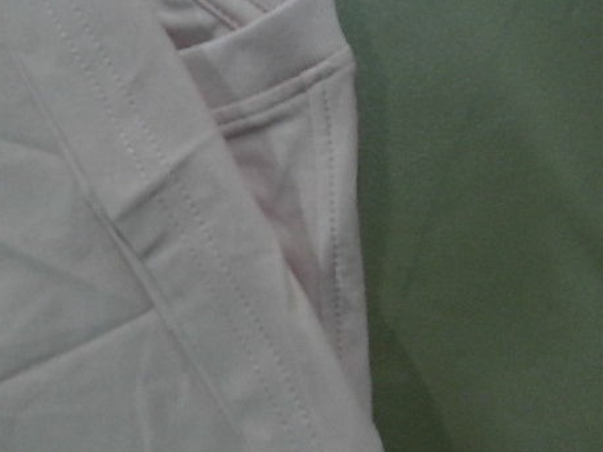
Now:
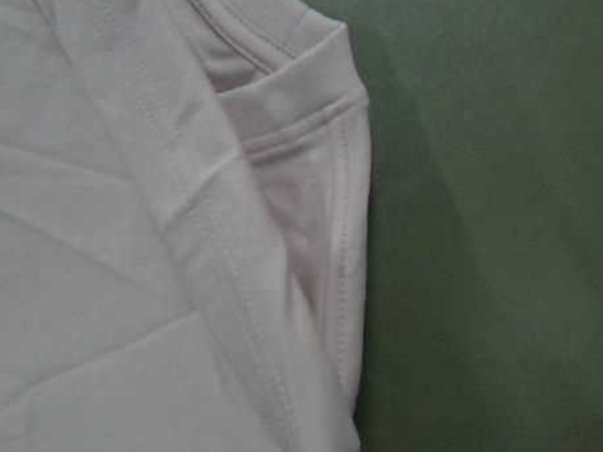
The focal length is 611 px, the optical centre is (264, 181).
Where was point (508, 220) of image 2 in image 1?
[585, 267]
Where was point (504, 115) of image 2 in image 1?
[578, 139]
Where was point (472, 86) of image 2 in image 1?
[539, 104]
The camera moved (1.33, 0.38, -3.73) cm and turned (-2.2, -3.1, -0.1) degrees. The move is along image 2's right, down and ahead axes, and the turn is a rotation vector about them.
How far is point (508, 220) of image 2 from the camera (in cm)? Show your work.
Same point in image 1: (585, 267)
Lens distortion: small
With the camera's turn undone = (585, 267) rotated by (2.2, 3.1, 0.1) degrees = (627, 246)
Disparity in x = 627 - 508 = 119 px
Pixels from centre = 627 - 264 = 363 px
Depth = (focal length * move right - pixels from centre * move ahead) / disparity = (611 * 1.33 - 363 * (-3.73)) / 119 = (812.63 - (-1353.99)) / 119 = 2166.62 / 119 = 18.2 cm
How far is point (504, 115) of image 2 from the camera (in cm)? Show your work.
Same point in image 1: (578, 139)
Lens distortion: small
With the camera's turn undone = (578, 139) rotated by (2.2, 3.1, 0.1) degrees = (622, 114)
Disparity in x = 622 - 504 = 118 px
Pixels from centre = 622 - 264 = 358 px
Depth = (focal length * move right - pixels from centre * move ahead) / disparity = (611 * 1.33 - 358 * (-3.73)) / 118 = (812.63 - (-1335.34)) / 118 = 2147.97 / 118 = 18.2 cm
